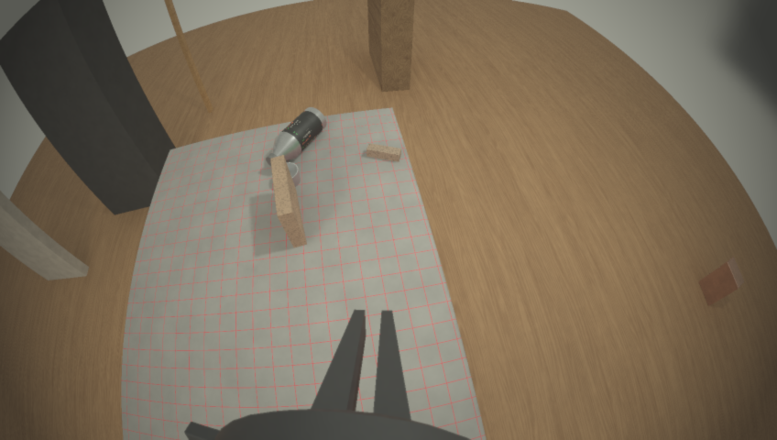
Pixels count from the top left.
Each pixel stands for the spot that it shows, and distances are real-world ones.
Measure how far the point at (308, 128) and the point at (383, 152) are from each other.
6.6 in
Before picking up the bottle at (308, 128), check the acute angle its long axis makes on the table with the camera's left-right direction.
63 degrees
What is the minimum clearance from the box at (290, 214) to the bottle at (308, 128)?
2.1 in
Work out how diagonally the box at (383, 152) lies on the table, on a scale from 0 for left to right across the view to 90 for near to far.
14 degrees
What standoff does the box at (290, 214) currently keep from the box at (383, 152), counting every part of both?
6.4 in
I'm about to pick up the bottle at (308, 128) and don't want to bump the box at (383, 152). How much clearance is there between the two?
4.6 in
